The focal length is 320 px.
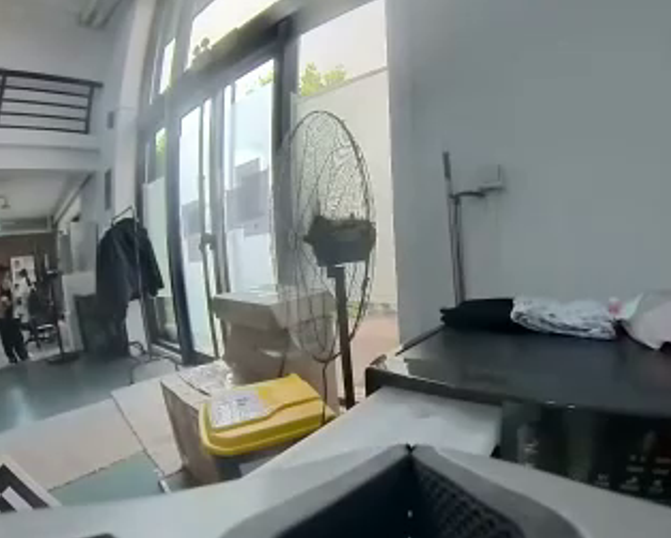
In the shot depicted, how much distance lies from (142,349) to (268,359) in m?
2.967

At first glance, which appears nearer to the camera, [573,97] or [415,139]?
[573,97]

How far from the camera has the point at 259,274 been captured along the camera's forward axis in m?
2.375

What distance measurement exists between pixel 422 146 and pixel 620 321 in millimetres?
919

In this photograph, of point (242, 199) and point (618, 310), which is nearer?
point (618, 310)

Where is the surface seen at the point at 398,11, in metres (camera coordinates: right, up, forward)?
(0.207, 1.074, 1.139)

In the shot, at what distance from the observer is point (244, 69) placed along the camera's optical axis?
7.676 ft

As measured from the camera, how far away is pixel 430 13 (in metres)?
1.051

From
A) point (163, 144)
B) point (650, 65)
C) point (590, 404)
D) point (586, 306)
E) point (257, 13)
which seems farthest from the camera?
point (163, 144)

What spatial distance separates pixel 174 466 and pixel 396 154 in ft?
5.994

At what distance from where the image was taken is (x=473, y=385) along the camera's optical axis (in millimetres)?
338

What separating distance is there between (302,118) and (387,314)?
1304 mm

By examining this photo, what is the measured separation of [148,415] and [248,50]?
8.948ft

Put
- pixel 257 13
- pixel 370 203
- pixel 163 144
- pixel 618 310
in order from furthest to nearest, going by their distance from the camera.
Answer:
pixel 163 144
pixel 257 13
pixel 370 203
pixel 618 310

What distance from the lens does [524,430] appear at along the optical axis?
0.272 m

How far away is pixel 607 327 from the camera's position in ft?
1.289

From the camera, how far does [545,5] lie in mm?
773

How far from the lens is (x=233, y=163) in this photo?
249.1cm

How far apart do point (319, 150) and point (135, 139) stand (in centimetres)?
329.0

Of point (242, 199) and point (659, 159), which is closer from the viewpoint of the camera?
point (659, 159)

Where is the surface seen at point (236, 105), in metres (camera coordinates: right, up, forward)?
(-0.818, 1.280, 2.467)

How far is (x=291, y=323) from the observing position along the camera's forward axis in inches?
56.53

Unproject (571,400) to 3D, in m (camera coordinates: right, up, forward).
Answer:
(0.232, -0.133, 0.251)
